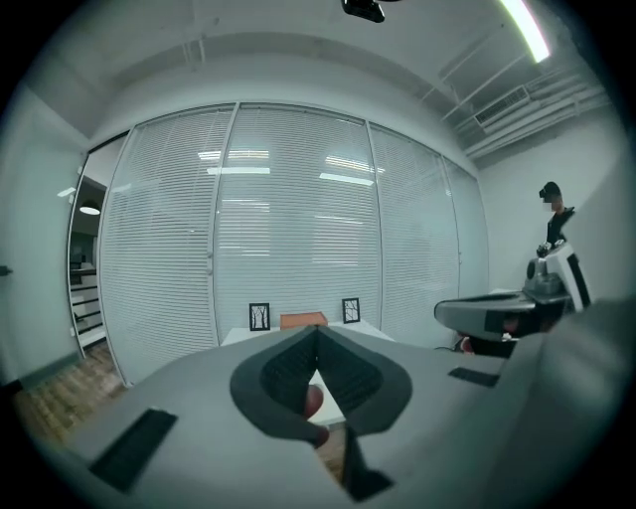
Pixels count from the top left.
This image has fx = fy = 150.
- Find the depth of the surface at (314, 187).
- It's 915 mm away.
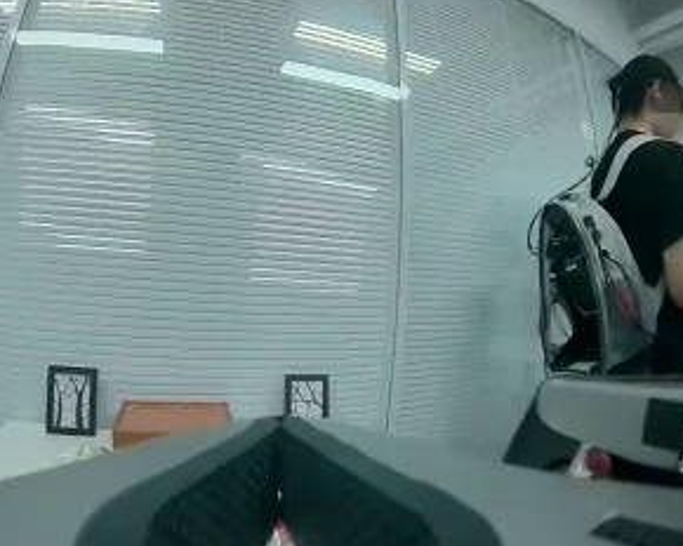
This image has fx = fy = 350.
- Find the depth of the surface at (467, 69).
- It's 1117 mm away.
